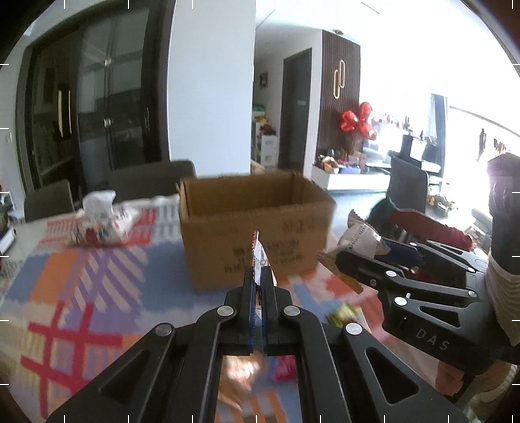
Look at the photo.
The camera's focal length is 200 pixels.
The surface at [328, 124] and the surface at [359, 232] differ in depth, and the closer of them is the surface at [359, 232].
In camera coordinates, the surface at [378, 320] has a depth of 0.26 m.
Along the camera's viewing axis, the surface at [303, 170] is 2.79 m out.
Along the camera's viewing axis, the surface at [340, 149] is 2.43 m out.
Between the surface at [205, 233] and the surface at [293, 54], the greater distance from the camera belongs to the surface at [293, 54].
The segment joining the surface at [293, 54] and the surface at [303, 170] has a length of 1.96 m.
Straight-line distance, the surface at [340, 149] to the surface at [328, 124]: 0.40 m.
